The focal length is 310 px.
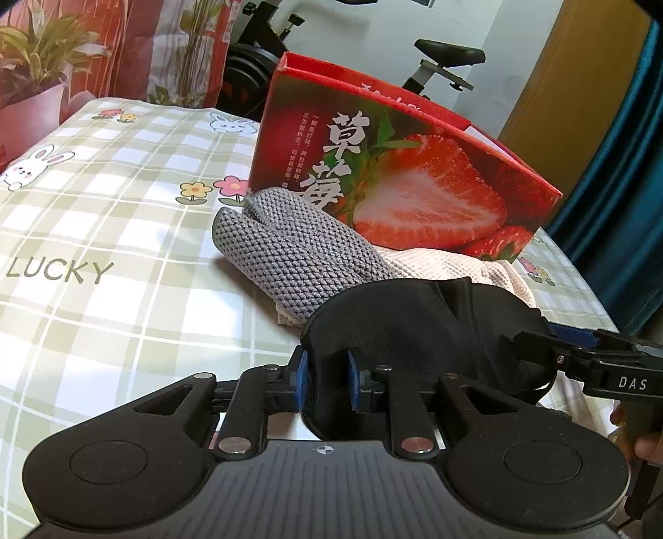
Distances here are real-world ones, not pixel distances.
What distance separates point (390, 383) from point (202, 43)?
3.015 ft

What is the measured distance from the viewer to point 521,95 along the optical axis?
0.623m

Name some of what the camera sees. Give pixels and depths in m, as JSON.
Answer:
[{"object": "black padded eye mask", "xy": [419, 328], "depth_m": 0.162}, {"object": "grey knitted cloth", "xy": [289, 253], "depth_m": 0.175}, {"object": "checked counter", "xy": [103, 232], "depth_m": 0.190}]

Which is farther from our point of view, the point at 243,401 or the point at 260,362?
the point at 260,362

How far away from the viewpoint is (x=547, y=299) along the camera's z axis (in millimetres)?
342

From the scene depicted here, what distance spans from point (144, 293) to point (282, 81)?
16.5cm

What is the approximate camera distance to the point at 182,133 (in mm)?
340

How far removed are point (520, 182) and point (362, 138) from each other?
16.1cm

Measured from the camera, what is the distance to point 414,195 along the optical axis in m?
0.248

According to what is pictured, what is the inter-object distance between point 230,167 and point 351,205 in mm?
148

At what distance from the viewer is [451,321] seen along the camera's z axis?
0.174 metres

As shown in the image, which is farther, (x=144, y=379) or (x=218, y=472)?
(x=144, y=379)

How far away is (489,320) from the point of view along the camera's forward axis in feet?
0.624

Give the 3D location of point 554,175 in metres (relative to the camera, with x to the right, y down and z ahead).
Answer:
(0.678, -0.309, 0.697)

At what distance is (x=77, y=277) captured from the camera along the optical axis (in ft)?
0.515

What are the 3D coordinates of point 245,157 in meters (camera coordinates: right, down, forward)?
(-0.093, -0.142, 0.334)

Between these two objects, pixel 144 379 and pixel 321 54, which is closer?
pixel 144 379

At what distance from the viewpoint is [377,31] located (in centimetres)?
96.2
